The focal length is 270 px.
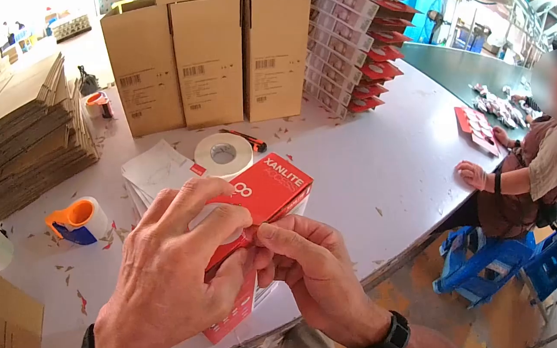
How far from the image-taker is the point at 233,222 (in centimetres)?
18.7

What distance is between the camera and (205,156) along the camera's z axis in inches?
27.94

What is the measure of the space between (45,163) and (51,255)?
10.58 inches

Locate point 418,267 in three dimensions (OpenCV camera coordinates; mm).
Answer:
(850, 534, 1355)

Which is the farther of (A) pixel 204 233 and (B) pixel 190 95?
(B) pixel 190 95

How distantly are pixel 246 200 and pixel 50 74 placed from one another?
79.3 cm

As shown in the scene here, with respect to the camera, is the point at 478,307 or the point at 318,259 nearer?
the point at 318,259

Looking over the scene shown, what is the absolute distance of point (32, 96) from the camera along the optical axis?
421 millimetres

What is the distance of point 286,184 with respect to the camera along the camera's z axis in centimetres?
26.8

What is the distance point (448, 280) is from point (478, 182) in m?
0.746

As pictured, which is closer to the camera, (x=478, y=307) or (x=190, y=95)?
(x=190, y=95)

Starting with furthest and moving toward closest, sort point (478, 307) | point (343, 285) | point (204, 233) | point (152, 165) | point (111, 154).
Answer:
point (478, 307) → point (111, 154) → point (152, 165) → point (343, 285) → point (204, 233)

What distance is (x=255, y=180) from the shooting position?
0.881 feet

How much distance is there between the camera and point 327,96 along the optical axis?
3.183 feet

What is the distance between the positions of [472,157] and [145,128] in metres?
1.281

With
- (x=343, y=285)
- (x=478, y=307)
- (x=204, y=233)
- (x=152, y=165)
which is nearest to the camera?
(x=204, y=233)

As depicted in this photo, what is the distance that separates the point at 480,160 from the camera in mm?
923

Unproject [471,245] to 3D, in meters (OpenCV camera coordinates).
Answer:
(1.075, 0.357, 1.131)

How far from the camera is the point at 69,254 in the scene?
18.71 inches

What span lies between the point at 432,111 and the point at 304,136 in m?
0.751

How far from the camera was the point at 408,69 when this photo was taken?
4.828 ft

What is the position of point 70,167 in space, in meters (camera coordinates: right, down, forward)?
(-0.625, -0.033, 0.622)

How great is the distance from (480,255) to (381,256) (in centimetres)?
100.6
